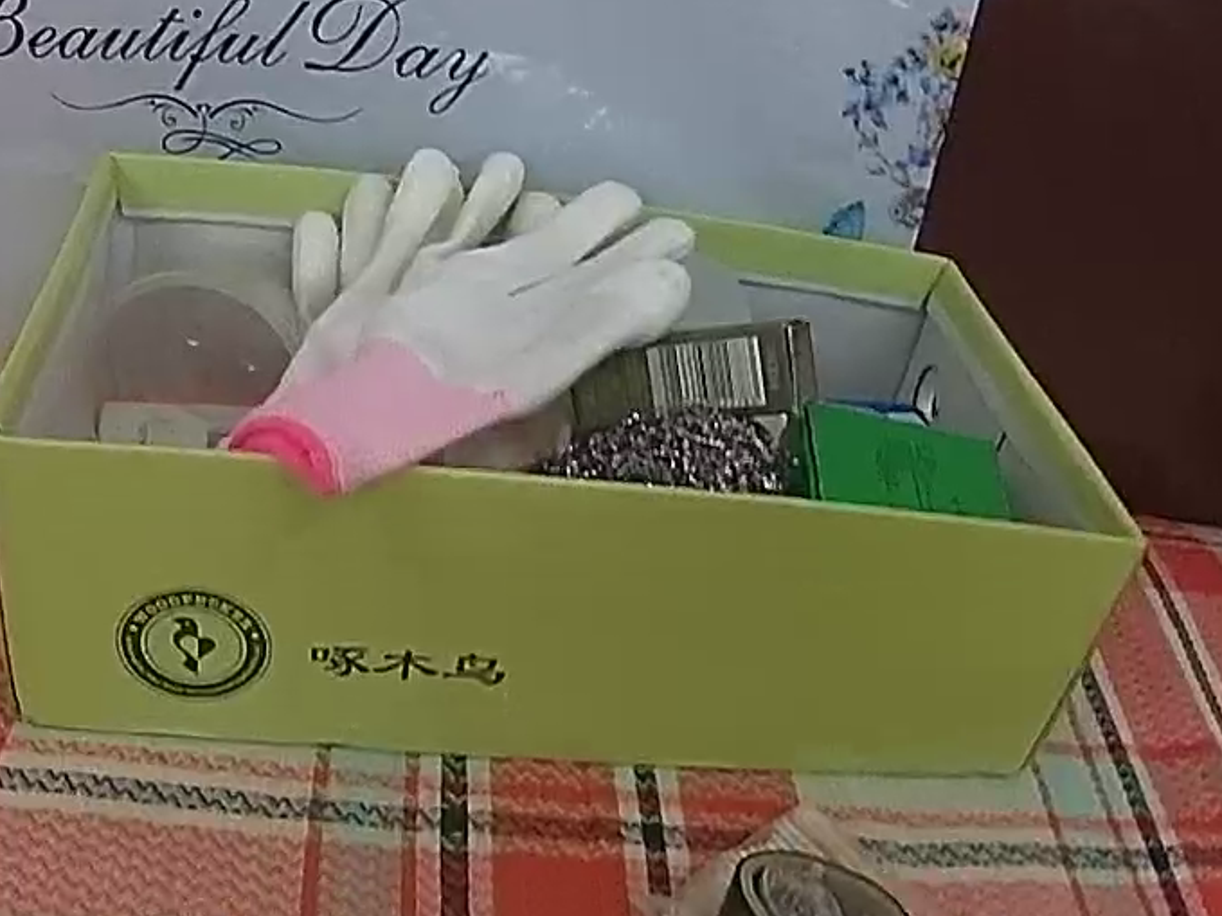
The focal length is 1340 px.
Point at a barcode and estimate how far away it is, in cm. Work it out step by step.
Position in the image: (699, 371)
Edges: (648, 375), (763, 372)
Size in pixels = √((763 - 648)² + (375 - 372)²) = 115 px
Physical size ≈ 2.9 cm
Depth = focal length × physical size / size in pixels = 1340 × 2.9 / 115 = 33.8 cm
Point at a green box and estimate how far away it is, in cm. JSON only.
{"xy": [179, 591], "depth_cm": 29.4}
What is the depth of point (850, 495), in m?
0.33
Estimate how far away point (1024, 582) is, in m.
0.32
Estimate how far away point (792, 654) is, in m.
0.32
